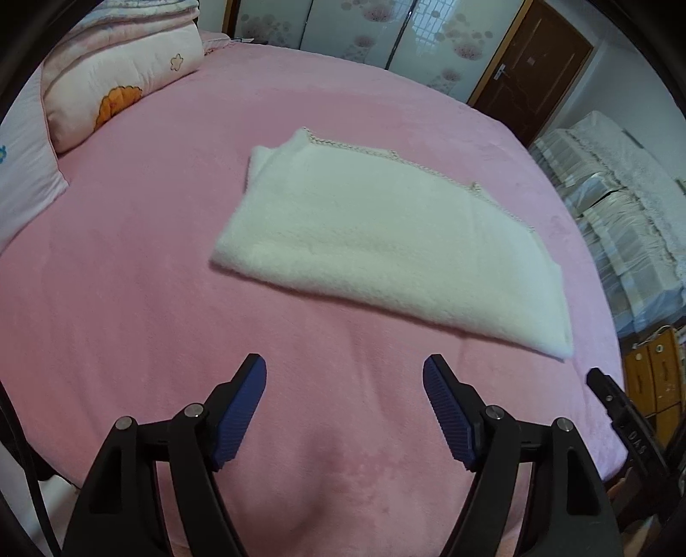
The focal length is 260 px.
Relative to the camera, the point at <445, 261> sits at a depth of thirty-three centimetres.
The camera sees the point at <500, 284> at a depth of thirty-four centimetres.
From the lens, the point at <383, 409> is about twenty-two centimetres away.
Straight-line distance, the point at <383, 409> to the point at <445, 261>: twenty-one centimetres.
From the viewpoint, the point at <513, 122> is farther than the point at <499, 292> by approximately one hundred sixty centimetres.
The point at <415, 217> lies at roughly thirty-seven centimetres from the camera.
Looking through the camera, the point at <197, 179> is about thirty-two centimetres away.
